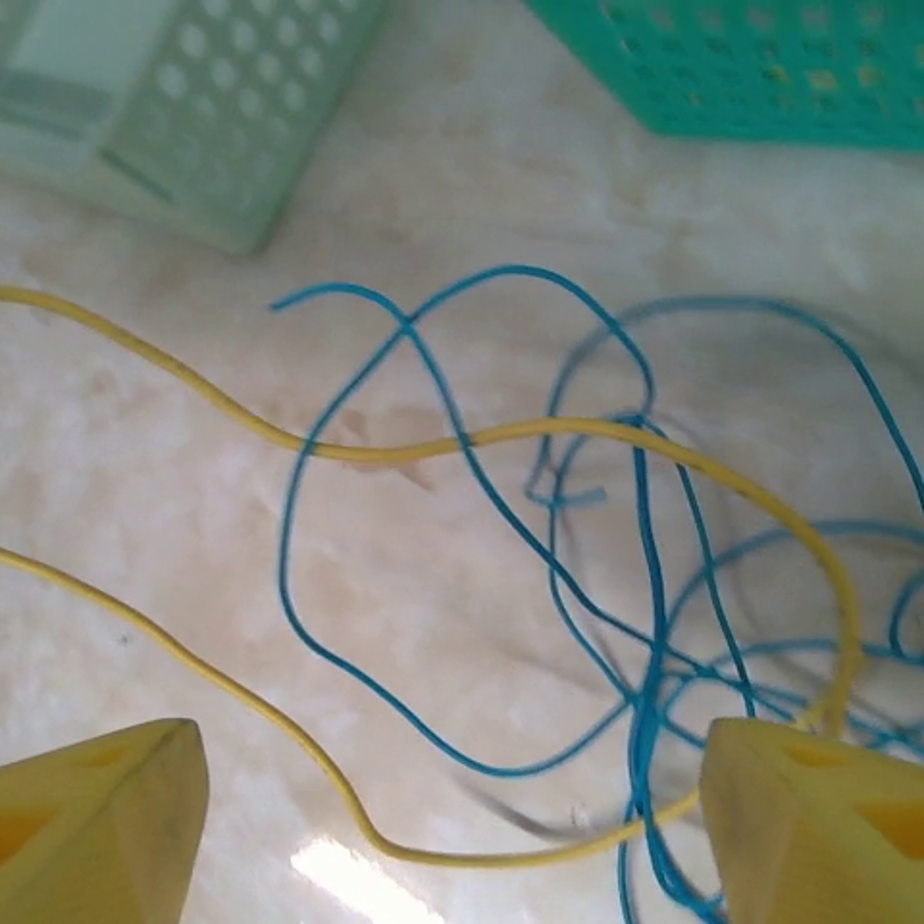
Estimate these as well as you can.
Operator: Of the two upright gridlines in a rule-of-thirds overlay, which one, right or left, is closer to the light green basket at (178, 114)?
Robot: left
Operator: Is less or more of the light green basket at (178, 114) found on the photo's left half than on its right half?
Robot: more
